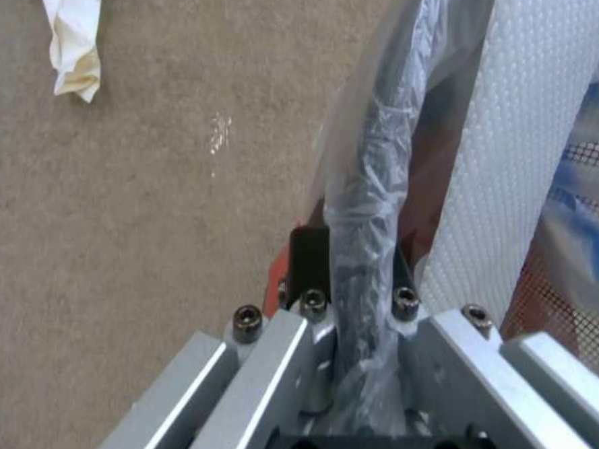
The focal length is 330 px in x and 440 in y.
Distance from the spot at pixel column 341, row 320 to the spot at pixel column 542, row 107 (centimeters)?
approx. 9.6 cm

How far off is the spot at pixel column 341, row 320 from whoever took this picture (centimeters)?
approx. 9.4 cm

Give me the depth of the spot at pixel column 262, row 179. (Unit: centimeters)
approx. 48.7 cm

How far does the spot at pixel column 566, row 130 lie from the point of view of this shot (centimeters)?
approx. 13.3 cm

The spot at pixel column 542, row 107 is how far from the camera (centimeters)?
approx. 11.8 cm

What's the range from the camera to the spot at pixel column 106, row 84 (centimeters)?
approx. 46.6 cm

